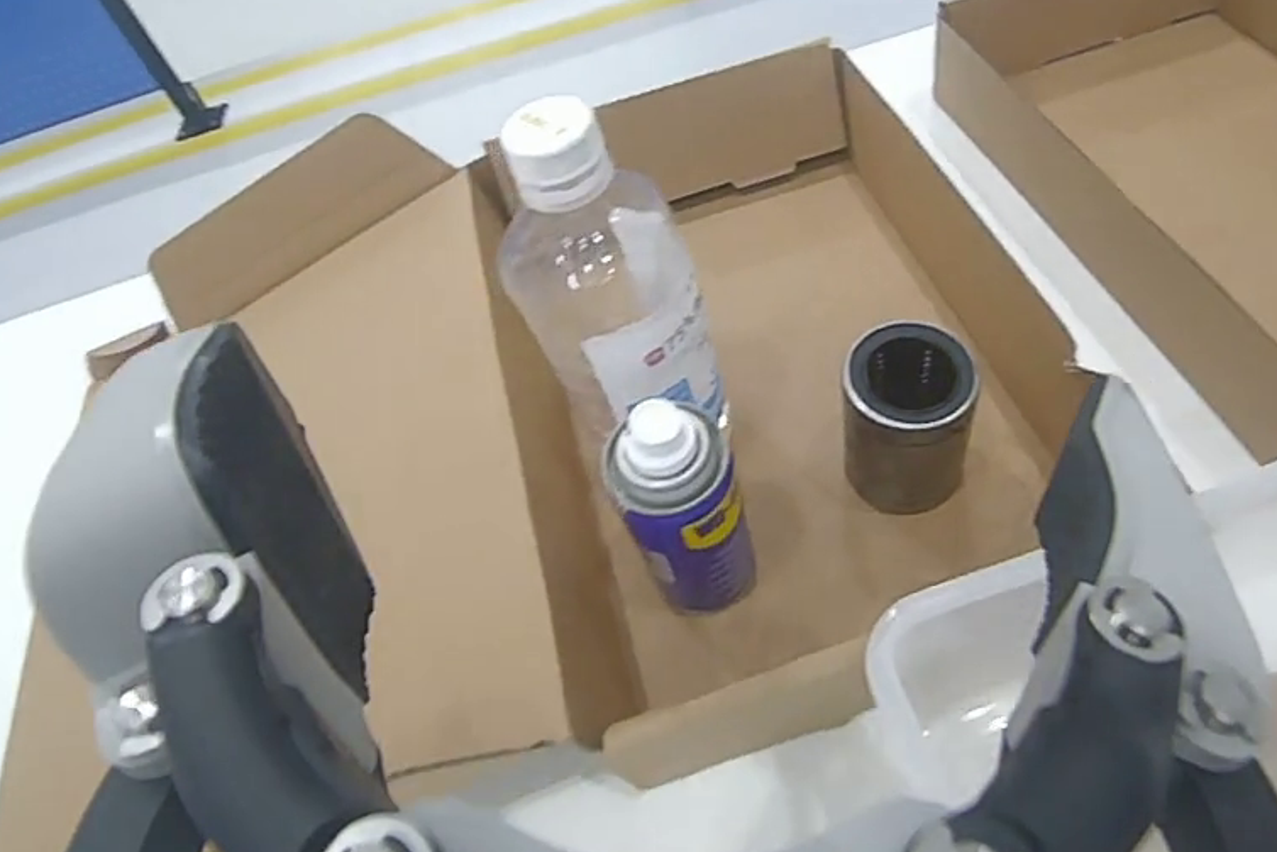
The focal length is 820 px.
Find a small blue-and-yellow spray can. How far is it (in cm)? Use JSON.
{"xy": [674, 507], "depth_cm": 26.2}
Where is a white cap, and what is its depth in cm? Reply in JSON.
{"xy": [552, 149], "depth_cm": 24.4}
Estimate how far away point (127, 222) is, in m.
2.110
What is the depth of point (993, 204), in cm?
45.0
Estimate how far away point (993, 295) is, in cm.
36.1
